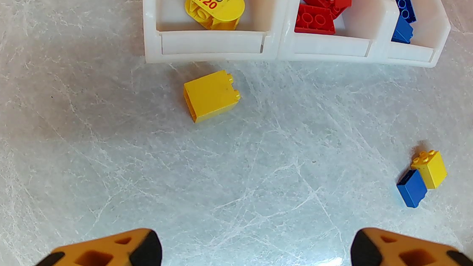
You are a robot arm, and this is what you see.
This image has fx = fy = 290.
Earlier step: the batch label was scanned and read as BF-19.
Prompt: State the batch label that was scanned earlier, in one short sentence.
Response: The scanned batch label was BF-19.

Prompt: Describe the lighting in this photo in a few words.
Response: Bright, with a small glare near the bottom.

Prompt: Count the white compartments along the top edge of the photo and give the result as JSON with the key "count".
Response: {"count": 3}

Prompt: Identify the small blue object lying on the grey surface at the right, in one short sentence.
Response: It is a blue toy building brick.

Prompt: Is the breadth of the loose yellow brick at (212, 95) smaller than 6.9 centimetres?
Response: yes

